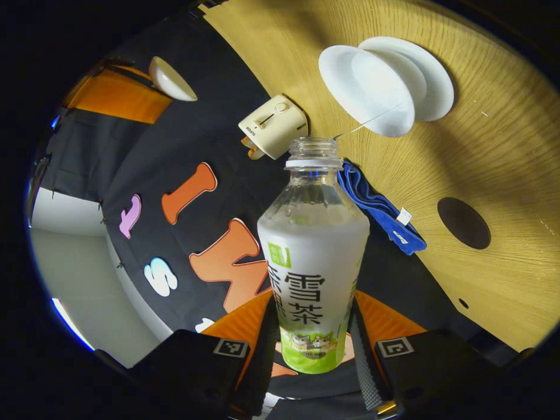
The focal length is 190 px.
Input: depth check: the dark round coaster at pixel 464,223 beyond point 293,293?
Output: yep
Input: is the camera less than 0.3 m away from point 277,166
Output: nope
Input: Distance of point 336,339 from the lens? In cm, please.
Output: That's 9.8 cm.
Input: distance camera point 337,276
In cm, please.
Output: It's roughly 8.2 cm from the lens.
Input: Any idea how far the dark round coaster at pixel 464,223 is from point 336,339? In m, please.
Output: Looks like 0.225 m.
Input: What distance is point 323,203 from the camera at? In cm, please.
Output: That's 8.5 cm.
